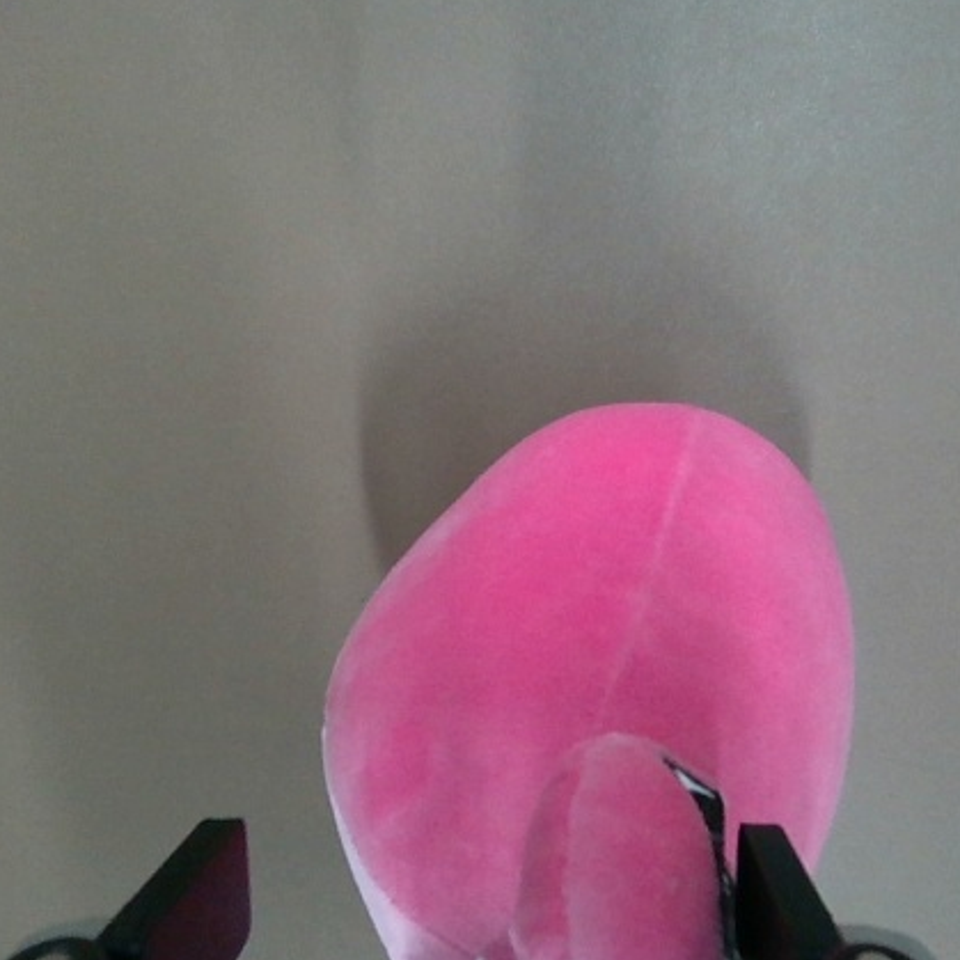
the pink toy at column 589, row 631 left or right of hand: right
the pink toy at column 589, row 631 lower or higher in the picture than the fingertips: higher
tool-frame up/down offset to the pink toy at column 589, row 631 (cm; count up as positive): 4.5
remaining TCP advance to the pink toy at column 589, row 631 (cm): 1.3
